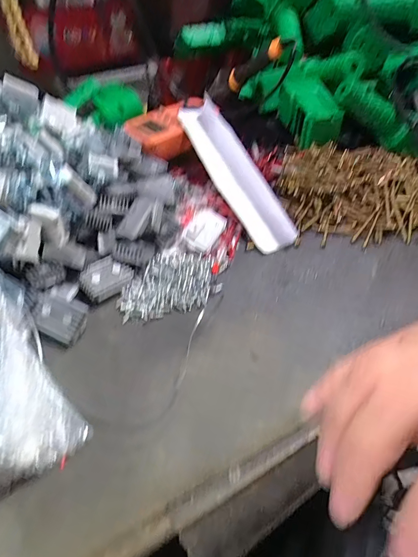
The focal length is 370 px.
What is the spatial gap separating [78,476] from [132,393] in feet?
0.22

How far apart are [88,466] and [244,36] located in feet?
2.19

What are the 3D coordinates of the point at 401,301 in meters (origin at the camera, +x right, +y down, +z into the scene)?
(0.186, 0.022, 0.353)

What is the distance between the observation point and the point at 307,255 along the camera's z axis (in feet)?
1.29

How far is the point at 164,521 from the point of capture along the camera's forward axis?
9.15 inches

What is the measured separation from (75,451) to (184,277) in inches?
7.03

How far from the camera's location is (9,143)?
1.103 ft

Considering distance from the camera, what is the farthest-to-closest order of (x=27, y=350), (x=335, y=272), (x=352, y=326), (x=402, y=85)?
(x=402, y=85) > (x=335, y=272) > (x=352, y=326) > (x=27, y=350)

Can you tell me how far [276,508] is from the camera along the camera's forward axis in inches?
10.17

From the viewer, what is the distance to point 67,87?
578 mm

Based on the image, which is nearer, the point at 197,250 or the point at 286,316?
the point at 286,316

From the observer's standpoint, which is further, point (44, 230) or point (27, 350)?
point (44, 230)

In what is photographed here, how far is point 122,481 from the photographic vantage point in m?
0.25

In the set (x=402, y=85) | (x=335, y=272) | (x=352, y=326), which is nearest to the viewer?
(x=352, y=326)

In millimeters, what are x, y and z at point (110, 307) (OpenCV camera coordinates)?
(-95, 28, 351)

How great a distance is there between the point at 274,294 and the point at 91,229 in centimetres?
20.0

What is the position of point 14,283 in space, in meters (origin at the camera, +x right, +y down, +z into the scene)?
(-0.170, 0.004, 0.320)

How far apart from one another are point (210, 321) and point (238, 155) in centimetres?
21.7

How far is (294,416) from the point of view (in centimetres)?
27.5

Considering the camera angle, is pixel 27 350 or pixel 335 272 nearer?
pixel 27 350

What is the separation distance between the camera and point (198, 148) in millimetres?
457

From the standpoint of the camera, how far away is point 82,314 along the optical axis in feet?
1.06
